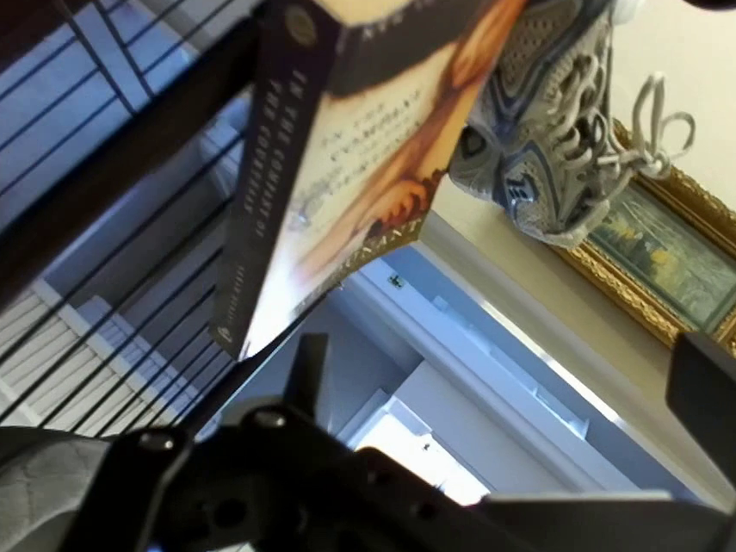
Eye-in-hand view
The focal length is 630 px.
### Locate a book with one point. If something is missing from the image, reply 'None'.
(347, 158)

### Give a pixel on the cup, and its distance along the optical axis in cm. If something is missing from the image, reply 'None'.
None

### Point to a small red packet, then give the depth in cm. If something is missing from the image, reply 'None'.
None

